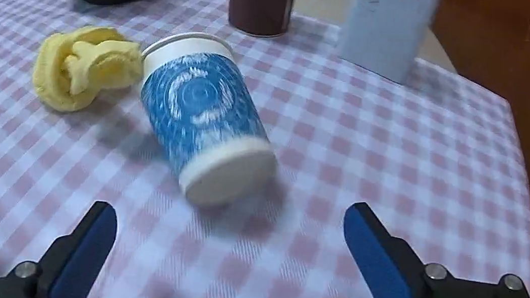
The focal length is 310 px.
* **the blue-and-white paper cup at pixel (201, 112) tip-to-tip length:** 0.098 meters
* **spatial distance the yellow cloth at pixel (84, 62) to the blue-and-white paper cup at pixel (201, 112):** 0.081 meters
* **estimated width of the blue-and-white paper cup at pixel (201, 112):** 0.054 meters
